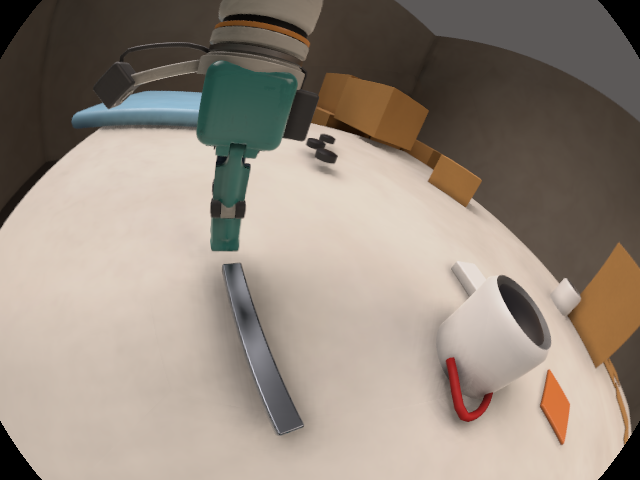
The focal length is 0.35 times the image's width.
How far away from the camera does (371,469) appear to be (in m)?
0.096

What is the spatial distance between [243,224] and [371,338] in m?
0.201

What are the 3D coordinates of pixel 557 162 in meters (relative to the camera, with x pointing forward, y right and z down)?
(1.319, 2.642, -0.862)

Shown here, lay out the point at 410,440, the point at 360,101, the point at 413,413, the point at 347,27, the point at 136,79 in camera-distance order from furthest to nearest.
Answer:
1. the point at 347,27
2. the point at 360,101
3. the point at 413,413
4. the point at 410,440
5. the point at 136,79

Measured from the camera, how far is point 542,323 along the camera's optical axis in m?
0.152

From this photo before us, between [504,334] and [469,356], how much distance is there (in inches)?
1.73

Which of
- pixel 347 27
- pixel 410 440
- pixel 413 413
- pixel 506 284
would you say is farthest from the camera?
pixel 347 27

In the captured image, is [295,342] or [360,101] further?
[360,101]

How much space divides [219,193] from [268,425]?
0.165m

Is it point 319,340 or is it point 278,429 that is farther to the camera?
point 319,340

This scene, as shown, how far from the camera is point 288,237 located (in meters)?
0.279

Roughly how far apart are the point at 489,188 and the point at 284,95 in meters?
3.028

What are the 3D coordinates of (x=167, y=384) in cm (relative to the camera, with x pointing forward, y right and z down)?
(10.5, -10.6, 10.1)

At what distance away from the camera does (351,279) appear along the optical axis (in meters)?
0.255

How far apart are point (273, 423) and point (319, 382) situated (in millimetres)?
61

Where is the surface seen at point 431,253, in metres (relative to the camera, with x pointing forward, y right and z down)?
(0.376, 0.208, 0.025)

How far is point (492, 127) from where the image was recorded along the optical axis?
1961 mm

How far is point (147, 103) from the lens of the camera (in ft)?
1.591

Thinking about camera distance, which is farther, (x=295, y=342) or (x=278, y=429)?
(x=295, y=342)

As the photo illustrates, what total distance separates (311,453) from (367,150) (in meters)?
1.088

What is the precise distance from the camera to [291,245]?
10.58 inches

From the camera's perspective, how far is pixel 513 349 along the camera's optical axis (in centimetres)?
12.2

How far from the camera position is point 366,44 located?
2.111 m
